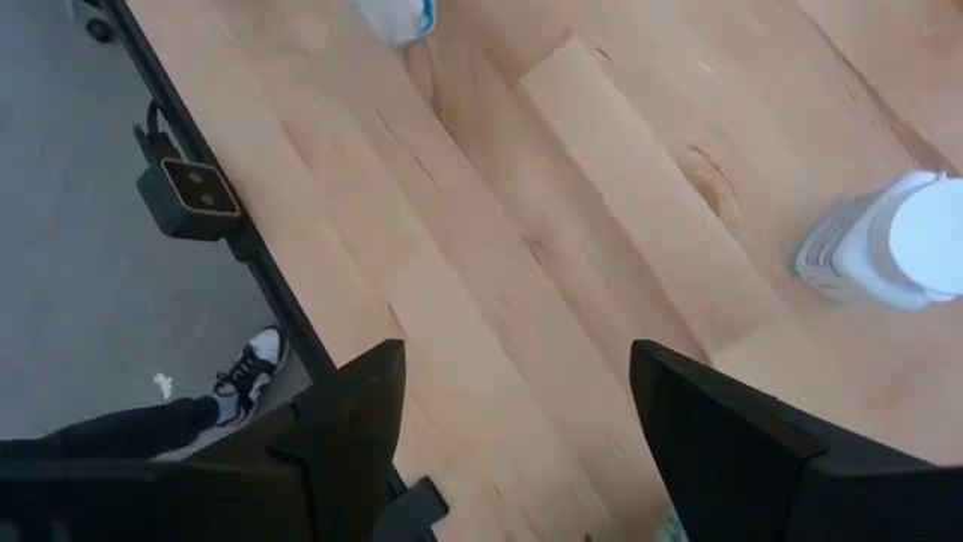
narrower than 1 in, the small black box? Nope
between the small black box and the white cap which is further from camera small black box
